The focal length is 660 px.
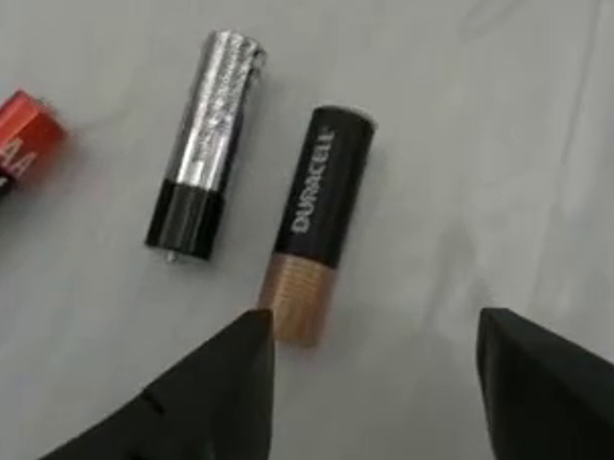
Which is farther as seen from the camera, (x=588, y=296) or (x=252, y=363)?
(x=588, y=296)

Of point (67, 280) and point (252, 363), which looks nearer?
point (252, 363)

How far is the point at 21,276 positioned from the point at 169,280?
3.3 cm

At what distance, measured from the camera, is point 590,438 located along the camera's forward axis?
0.070 metres

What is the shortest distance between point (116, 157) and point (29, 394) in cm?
5.4

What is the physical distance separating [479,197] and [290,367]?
0.055 m

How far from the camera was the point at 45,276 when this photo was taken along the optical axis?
0.143 meters

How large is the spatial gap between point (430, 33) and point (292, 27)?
0.032m

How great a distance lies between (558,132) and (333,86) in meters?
0.051

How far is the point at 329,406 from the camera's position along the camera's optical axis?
0.135 metres

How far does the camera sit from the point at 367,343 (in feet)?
0.451

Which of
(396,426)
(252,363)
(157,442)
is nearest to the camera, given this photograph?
(157,442)

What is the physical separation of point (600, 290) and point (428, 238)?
38 millimetres

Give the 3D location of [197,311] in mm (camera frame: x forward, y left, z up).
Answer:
(140, 23, -17)

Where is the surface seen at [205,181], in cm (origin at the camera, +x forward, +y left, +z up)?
(13.3, 2.1, 1.0)

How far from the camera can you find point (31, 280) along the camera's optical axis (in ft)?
0.470

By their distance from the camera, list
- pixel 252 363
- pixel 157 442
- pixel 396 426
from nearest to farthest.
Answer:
pixel 157 442 < pixel 252 363 < pixel 396 426

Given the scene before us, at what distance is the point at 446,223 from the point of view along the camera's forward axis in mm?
142

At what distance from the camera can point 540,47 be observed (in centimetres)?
14.9

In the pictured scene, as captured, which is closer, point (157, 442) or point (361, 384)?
point (157, 442)

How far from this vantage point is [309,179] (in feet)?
0.436

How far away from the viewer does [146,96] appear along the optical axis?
0.151 meters

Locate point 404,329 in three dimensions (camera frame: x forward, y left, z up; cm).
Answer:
(13.8, -2.0, -2.1)
